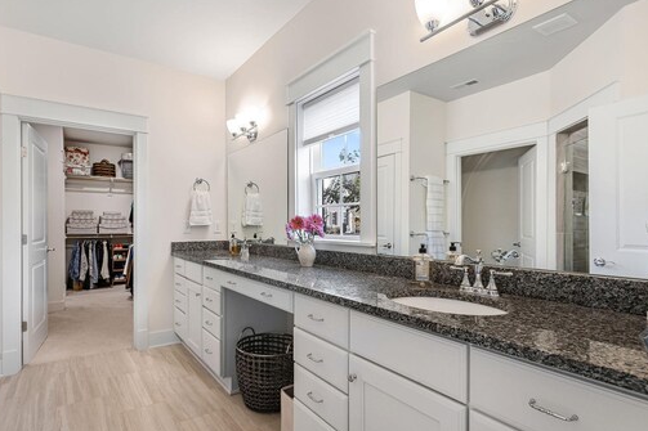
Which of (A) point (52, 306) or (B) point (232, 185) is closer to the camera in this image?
(B) point (232, 185)

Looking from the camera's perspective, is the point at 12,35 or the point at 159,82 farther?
the point at 159,82

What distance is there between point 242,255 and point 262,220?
368mm

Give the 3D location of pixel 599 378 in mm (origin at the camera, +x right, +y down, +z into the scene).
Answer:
(496, 298, 669)

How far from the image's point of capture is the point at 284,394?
1698mm

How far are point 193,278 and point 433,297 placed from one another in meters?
1.85

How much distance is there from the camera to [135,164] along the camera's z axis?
9.76 feet

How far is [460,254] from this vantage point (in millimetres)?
1587

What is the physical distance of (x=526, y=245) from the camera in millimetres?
1383

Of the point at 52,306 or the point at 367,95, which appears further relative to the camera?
the point at 52,306

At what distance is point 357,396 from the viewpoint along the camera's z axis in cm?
118

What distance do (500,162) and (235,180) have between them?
242 cm

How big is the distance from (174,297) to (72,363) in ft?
2.94

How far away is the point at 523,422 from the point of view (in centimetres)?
79

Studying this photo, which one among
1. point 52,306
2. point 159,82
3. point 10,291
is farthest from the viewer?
point 52,306

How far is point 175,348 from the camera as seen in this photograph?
299cm

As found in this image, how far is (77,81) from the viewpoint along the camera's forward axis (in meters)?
2.74

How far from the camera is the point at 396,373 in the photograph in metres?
1.06

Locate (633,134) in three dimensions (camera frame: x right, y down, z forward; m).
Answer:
(0.90, -0.23, 1.11)

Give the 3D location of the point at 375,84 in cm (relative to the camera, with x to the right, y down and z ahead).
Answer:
(27, -72, 197)

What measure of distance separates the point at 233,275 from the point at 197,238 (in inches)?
58.0

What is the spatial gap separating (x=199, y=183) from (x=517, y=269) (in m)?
2.78

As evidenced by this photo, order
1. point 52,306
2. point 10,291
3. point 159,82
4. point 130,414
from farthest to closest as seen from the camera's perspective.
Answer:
point 52,306
point 159,82
point 10,291
point 130,414
